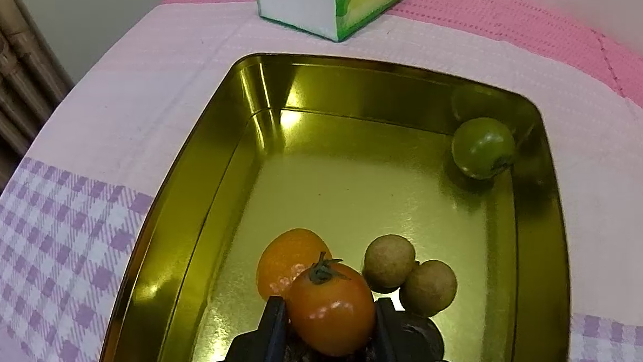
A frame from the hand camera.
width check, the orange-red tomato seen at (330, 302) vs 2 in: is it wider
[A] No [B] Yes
[A]
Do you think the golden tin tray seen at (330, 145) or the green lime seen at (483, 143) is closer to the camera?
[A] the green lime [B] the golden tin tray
[A]
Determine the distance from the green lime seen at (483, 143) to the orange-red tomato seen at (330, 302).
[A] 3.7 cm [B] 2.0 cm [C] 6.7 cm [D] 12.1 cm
[D]
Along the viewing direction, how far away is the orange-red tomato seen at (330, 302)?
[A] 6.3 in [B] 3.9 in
[B]
